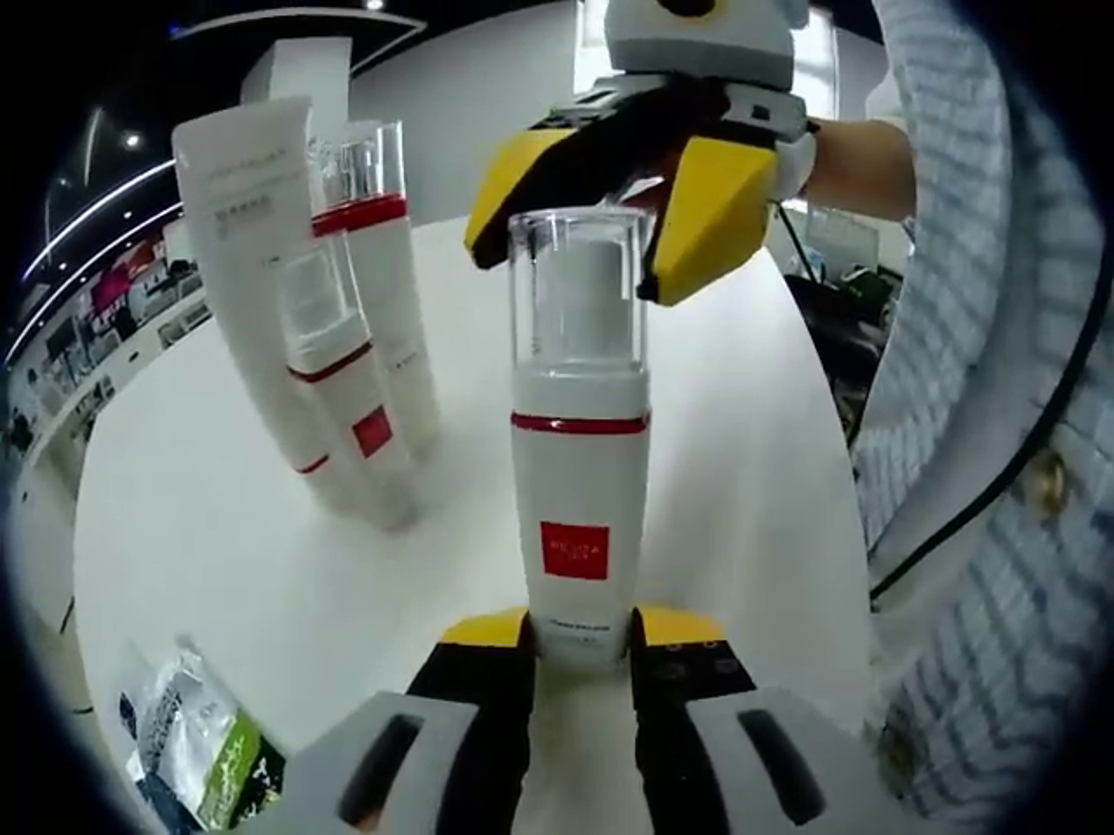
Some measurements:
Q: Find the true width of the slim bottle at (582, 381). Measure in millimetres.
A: around 27 millimetres
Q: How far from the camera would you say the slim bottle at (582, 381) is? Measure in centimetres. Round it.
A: around 7 centimetres
